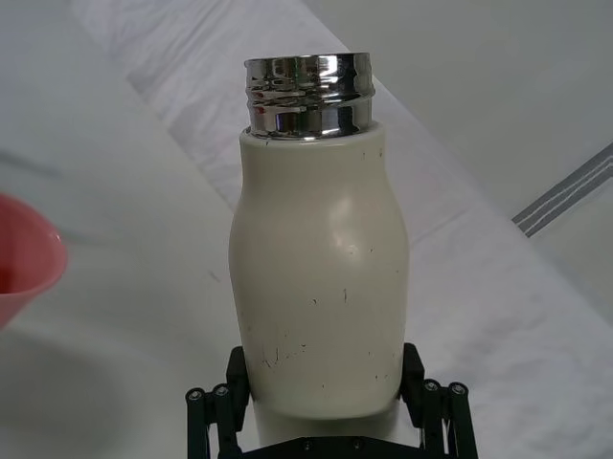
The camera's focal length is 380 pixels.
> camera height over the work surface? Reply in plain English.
The camera is at 23.8 centimeters.
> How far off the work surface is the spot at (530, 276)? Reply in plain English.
Its height is 28.1 centimeters.
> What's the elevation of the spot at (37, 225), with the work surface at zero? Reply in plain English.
It's 8.5 centimeters up.
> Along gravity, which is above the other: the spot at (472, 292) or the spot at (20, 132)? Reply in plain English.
It's the spot at (472, 292).
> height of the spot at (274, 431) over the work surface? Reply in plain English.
It's 14.8 centimeters up.
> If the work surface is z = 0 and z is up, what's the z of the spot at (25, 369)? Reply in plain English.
It's 0.0 centimeters up.
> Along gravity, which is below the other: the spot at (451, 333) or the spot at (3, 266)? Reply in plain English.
The spot at (3, 266) is lower.
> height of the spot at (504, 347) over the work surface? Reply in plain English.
Its height is 18.3 centimeters.
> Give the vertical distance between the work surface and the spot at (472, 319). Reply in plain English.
It's 17.7 centimeters up.
